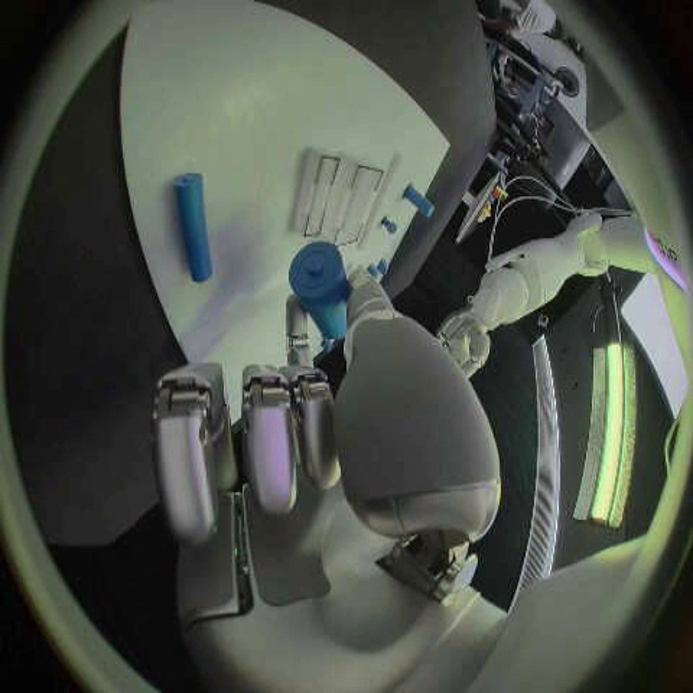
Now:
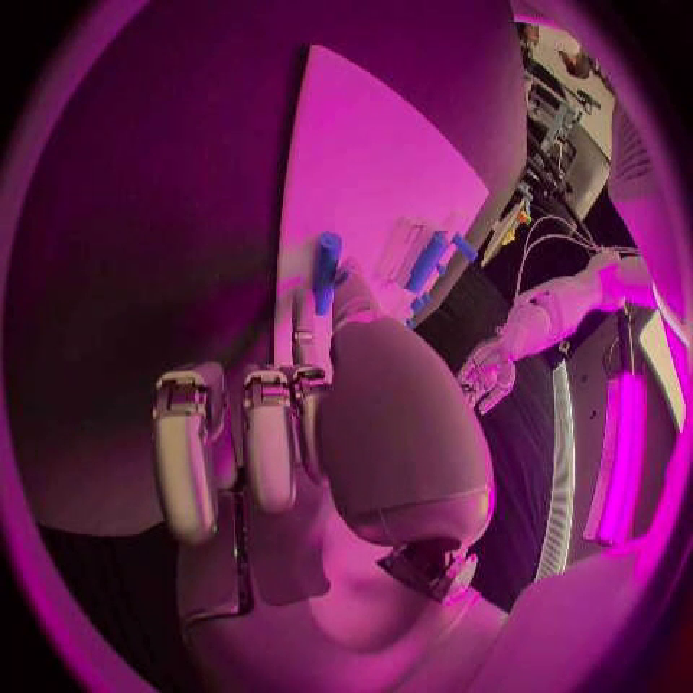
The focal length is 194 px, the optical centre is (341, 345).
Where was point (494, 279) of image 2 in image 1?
[470, 256]
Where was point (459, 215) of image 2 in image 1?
[410, 162]
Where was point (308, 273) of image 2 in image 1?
[180, 226]
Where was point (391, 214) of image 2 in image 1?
[290, 143]
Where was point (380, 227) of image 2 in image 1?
[275, 161]
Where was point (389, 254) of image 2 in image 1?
[302, 198]
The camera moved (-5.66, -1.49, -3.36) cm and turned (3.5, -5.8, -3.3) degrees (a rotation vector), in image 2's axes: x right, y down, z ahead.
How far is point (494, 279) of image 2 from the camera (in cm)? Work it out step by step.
In image 1: (470, 256)
Lens distortion: too large to triangulate
Estimated depth ≈ 183.8 cm
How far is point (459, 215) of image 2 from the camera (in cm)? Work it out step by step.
In image 1: (410, 162)
Lens distortion: too large to triangulate
Estimated depth ≈ 22.8 cm
